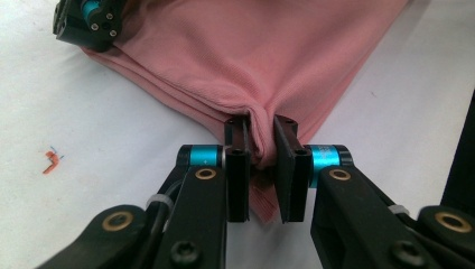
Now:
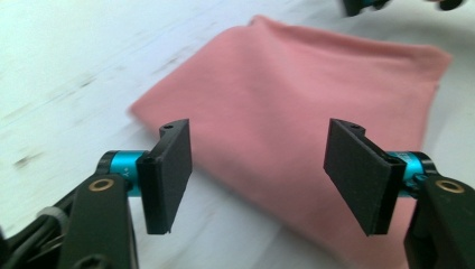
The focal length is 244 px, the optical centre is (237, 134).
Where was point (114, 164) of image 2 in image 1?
on the gripper
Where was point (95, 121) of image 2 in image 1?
out of view
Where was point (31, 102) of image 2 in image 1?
out of view
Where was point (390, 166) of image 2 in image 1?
on the gripper
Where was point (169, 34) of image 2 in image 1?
out of view
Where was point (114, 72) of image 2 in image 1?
out of view
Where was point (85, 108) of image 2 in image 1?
out of view
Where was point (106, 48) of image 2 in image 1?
out of view
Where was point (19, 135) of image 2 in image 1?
out of view
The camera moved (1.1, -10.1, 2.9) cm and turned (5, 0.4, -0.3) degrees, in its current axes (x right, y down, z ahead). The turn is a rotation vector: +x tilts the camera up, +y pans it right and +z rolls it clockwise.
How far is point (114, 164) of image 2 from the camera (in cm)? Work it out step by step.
Match in image 1: it moves with the camera, so can't triangulate
Depth ≈ 8.0 cm
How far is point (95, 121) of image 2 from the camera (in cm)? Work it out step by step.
Match in image 1: out of view, so can't triangulate
Depth ≈ 17.9 cm
